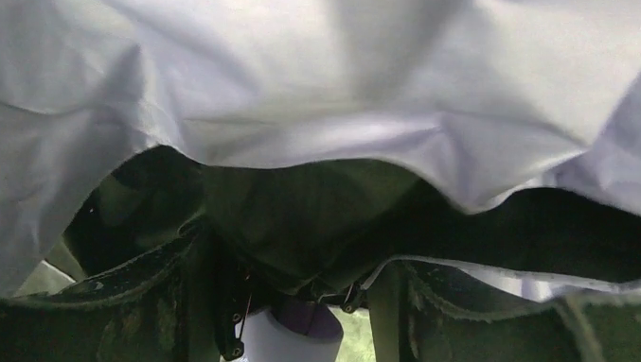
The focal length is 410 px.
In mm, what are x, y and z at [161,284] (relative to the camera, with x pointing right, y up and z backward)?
(-31, -20, -79)

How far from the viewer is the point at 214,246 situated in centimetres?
11.5

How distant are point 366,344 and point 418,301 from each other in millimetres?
126

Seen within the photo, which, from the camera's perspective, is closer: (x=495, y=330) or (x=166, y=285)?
(x=495, y=330)

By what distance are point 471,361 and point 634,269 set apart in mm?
85

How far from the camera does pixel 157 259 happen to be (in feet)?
0.306

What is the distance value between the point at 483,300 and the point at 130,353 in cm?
6.0

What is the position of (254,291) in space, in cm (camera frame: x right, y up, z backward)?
(-2.3, -3.9, -14.5)

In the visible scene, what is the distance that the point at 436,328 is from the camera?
0.065m

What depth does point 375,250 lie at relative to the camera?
0.392ft

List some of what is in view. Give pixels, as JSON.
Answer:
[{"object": "fabric", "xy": [315, 62]}]

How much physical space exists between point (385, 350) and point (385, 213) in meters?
0.037

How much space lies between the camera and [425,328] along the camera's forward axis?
7.1 centimetres

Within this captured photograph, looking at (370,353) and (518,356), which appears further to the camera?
(370,353)

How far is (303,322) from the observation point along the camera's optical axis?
15.3 cm

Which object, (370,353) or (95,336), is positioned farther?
(370,353)

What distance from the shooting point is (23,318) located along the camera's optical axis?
0.043m

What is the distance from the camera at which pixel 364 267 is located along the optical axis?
12.1 centimetres
